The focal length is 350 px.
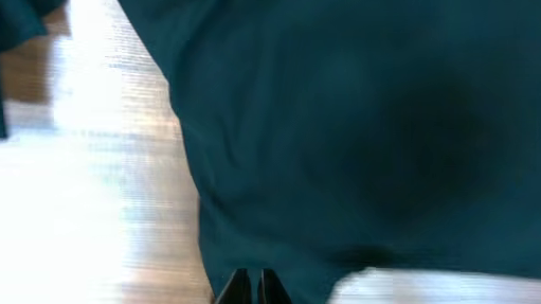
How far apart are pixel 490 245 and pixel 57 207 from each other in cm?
43.7

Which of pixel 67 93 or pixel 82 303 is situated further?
pixel 82 303

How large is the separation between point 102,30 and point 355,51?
19.8cm

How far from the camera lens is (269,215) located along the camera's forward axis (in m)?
0.315

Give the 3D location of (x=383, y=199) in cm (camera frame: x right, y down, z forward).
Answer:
(11.0, 4.6, 33.6)

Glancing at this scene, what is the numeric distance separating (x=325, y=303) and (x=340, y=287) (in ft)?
0.079

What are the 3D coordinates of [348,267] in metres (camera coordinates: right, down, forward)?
(0.080, 0.118, 0.350)

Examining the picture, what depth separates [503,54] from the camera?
0.310m

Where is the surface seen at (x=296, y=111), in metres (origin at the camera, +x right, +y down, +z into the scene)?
(0.022, -0.034, 0.294)

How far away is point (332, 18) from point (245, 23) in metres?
0.070

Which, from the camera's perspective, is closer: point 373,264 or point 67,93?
point 67,93

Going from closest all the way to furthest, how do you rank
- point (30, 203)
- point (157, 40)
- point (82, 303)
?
1. point (157, 40)
2. point (30, 203)
3. point (82, 303)

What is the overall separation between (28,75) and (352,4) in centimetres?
25.4

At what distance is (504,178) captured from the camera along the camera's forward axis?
35.3cm

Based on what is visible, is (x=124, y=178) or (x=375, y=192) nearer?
(x=124, y=178)

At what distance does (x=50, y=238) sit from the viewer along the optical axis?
11.57 inches

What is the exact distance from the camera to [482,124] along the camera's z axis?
0.330 m

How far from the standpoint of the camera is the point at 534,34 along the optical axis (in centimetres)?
30.9

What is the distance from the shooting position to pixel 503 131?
0.336m

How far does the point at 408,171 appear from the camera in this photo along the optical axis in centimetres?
33.1

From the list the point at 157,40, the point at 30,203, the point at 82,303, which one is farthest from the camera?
the point at 82,303

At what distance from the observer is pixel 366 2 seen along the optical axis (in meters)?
0.277

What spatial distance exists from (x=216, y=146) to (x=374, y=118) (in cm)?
14.1
